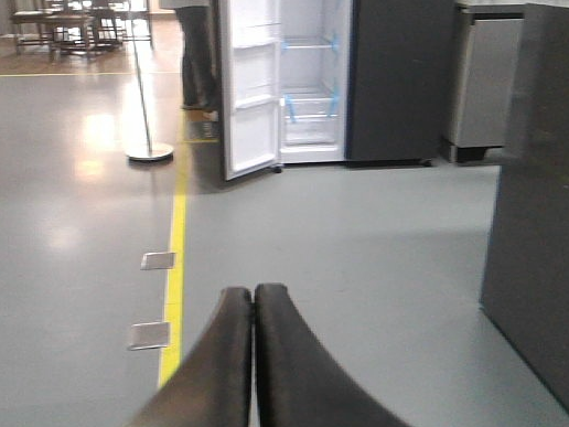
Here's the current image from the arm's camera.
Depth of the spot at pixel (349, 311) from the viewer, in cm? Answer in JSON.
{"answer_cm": 173.6}
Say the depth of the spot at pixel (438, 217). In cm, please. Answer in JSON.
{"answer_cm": 236.4}
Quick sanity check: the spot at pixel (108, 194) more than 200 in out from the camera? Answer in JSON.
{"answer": false}
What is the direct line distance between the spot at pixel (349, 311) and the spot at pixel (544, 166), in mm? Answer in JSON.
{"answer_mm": 701}
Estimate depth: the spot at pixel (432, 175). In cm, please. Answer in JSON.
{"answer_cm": 281.4}
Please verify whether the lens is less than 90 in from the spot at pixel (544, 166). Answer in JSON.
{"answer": true}
